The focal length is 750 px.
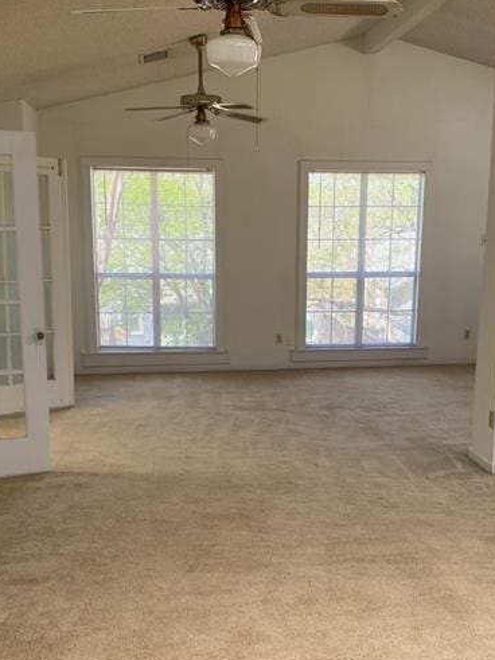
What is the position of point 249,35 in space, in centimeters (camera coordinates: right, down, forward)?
(1, -118, 312)

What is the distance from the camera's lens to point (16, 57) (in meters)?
5.16

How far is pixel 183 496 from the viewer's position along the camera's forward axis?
4.33m

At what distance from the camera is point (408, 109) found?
27.0ft

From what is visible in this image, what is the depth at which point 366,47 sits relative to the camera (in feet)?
26.2

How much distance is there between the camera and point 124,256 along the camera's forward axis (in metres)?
8.04

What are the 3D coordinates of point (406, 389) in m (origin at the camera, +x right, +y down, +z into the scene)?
(1.56, 0.58, 7.26)

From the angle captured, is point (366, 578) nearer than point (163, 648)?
No

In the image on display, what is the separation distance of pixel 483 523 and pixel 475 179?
5373 millimetres

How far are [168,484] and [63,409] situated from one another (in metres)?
2.27

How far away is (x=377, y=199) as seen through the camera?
8.31 m

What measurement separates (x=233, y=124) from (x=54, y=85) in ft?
6.70

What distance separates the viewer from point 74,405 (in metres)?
6.65

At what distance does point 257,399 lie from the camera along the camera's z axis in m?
6.81

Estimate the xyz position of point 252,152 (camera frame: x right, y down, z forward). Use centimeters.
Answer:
(5, -184, 800)

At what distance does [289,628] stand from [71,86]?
5.35 meters

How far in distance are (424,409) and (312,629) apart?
3.84 m

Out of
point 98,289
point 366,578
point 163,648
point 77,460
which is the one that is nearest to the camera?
point 163,648

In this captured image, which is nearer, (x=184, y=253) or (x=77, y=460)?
(x=77, y=460)

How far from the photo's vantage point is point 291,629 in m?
2.85

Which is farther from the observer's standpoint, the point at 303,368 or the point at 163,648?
the point at 303,368

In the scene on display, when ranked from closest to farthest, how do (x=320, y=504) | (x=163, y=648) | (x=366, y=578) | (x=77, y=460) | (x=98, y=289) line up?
1. (x=163, y=648)
2. (x=366, y=578)
3. (x=320, y=504)
4. (x=77, y=460)
5. (x=98, y=289)

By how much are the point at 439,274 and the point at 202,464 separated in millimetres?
4519
